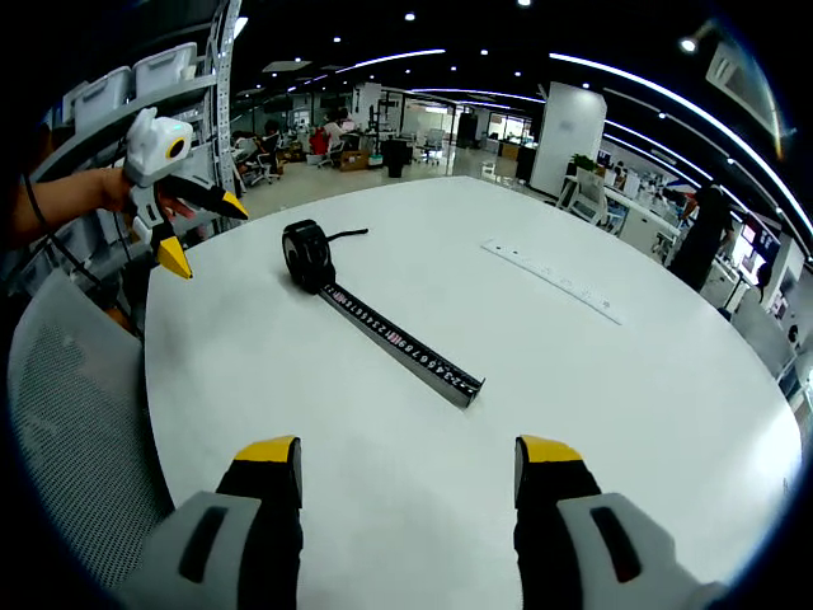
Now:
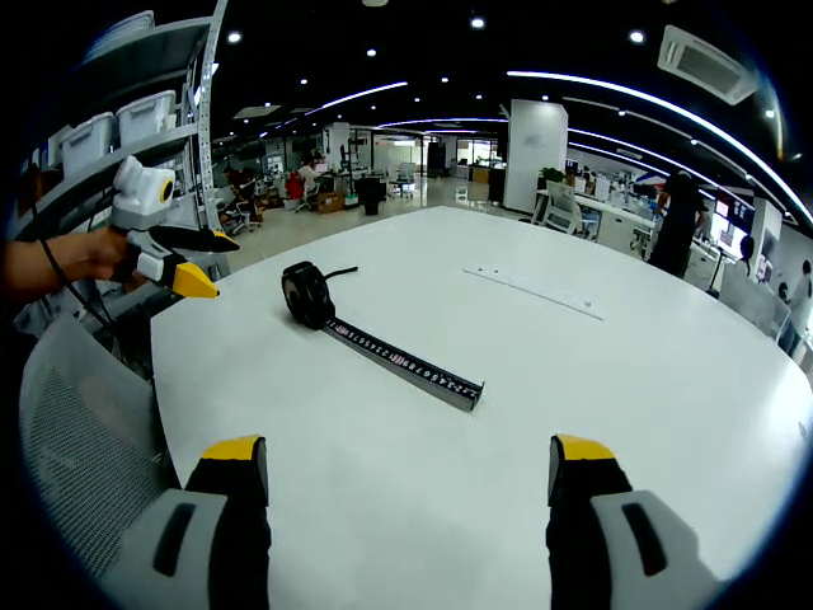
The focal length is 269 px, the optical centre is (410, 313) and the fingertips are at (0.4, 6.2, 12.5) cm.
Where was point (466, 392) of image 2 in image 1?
[463, 387]
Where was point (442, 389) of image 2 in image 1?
[438, 379]
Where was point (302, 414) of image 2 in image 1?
[286, 389]
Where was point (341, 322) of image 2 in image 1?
[339, 288]
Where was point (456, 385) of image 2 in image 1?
[454, 377]
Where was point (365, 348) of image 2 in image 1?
[361, 321]
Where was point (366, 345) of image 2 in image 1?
[363, 317]
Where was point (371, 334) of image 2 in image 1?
[369, 306]
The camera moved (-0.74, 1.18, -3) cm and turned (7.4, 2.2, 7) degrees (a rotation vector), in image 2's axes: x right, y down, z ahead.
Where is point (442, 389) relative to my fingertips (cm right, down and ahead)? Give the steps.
Same point in image 1: (438, 379)
Lens distortion: small
With the camera's turn undone = (438, 379) rotated by (-7.4, -2.2, -7) degrees = (439, 413)
Parallax in y = 413 - 389 = 24 px
Pixels from centre = 413 - 313 = 100 px
Depth = (focal length * move down - pixels from centre * move ahead) / parallax = (269 * 1.18 - 100 * (-3)) / 24 = (317.42 - (-300)) / 24 = 617.42 / 24 = 25.7 cm
Right of the camera ≈ 3.2 cm
Down from the camera ≈ 7.5 cm
Offset = (right, down, depth) - fingertips = (3.2, 7.5, 25.7) - (0.4, 6.2, 12.5) = (2.8, 1.3, 13.2) cm
Between the fingers? no
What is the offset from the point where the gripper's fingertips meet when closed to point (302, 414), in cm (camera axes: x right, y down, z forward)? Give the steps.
Same point in image 1: (286, 389)
Lens distortion: too large to triangulate
Estimated depth ≈ 24.6 cm
Right of the camera ≈ -11.0 cm
Down from the camera ≈ 10.4 cm
Offset = (right, down, depth) - fingertips = (-11.0, 10.4, 24.6) - (0.4, 6.2, 12.5) = (-11.4, 4.2, 12.1) cm
Between the fingers? no
